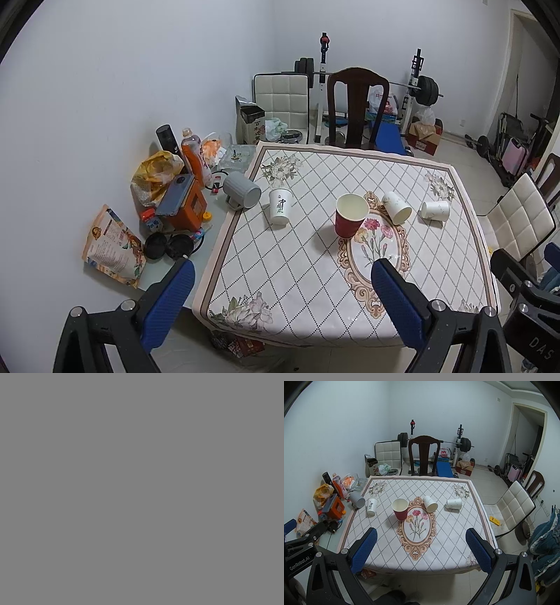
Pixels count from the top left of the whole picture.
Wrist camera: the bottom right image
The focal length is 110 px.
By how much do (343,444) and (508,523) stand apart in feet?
6.03

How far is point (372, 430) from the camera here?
3.918ft

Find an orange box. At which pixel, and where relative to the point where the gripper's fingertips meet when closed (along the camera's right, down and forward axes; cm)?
[335,507], offset (-54.7, 2.4, 38.2)

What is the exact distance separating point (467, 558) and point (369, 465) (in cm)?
131.7

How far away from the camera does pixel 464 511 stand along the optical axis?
64.8 cm

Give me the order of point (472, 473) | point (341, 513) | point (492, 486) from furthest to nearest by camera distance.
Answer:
point (472, 473) → point (492, 486) → point (341, 513)

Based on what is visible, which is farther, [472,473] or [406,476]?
[472,473]

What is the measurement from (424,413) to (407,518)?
2158 millimetres

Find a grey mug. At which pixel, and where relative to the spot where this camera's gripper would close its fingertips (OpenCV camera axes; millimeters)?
[357,499], offset (-401, -27, 456)

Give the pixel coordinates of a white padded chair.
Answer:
(513, 505)

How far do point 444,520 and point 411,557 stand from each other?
0.28 meters

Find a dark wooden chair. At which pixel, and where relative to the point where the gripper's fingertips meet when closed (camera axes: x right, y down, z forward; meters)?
(424, 454), offset (0.042, -0.612, 1.206)

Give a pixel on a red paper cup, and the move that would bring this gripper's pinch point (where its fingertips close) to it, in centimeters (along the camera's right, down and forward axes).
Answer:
(401,508), offset (-10.2, 1.8, 40.1)

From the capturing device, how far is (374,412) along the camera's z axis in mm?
1069

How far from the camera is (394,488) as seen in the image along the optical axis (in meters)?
0.78

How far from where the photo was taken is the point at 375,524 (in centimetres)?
56.0

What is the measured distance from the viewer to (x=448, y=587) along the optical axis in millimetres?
794

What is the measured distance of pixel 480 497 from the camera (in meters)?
1.76

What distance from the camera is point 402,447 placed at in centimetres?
211.6

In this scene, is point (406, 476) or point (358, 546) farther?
point (406, 476)

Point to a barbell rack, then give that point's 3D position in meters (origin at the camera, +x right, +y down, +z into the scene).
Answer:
(459, 441), at (0.815, -1.197, 1.903)

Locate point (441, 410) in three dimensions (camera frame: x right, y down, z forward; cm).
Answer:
(40.8, -180.1, 161.5)

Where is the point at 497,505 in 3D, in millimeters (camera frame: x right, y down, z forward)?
(922, 83, 1051)
